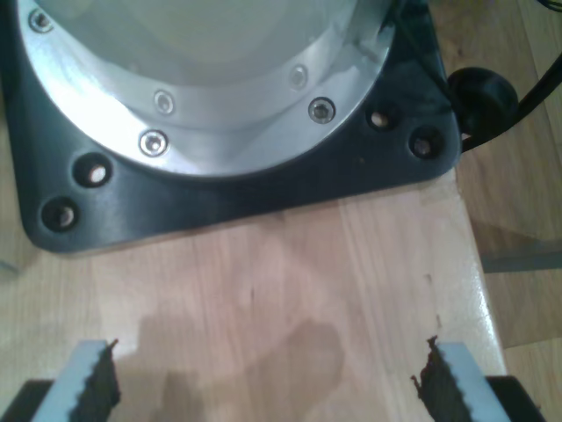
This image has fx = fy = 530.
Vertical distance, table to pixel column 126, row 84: 2.0 cm.
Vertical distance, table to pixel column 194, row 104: 2.0 cm.
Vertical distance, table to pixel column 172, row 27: 6.1 cm.
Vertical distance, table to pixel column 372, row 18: 1.8 cm.
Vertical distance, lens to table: 17.9 cm.
